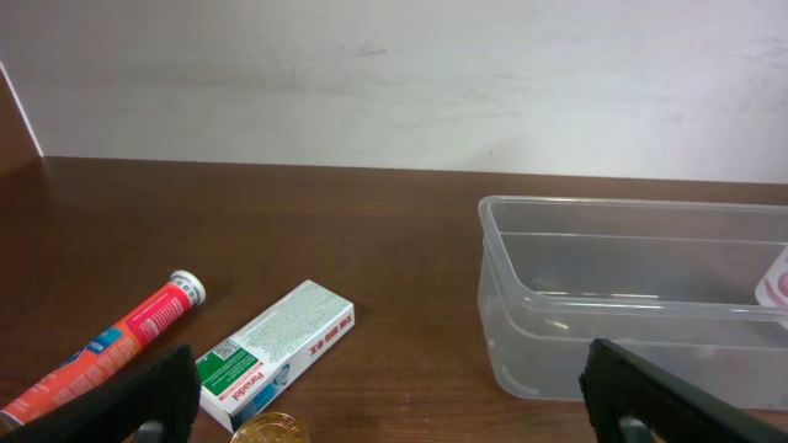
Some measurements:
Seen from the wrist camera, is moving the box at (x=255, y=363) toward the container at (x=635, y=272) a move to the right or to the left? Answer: right
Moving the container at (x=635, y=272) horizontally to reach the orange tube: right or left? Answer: left
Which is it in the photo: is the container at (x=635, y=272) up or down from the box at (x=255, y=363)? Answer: up
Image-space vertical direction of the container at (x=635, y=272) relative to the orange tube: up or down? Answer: up
